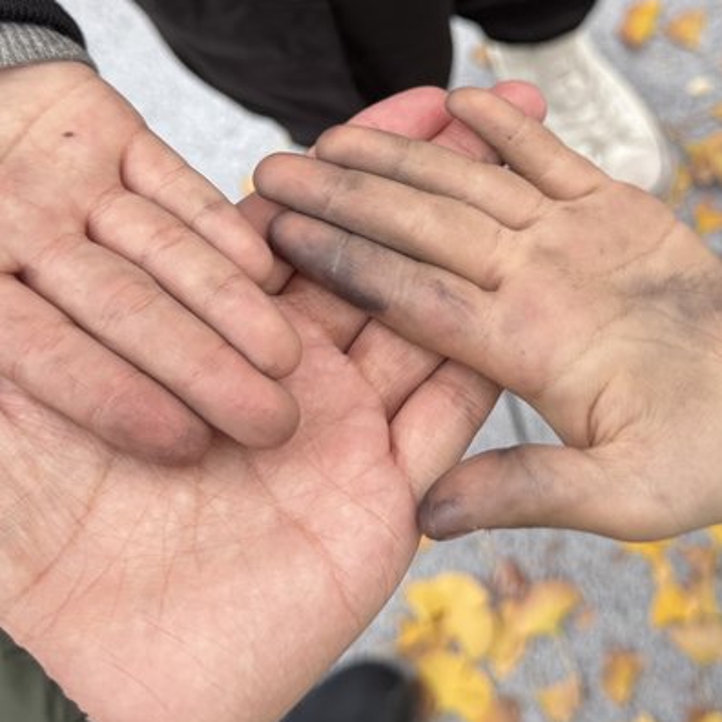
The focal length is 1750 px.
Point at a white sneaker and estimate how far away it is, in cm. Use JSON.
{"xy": [591, 108], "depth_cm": 147.3}
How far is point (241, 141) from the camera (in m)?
1.59
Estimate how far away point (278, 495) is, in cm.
87.6
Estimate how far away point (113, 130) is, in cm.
90.5
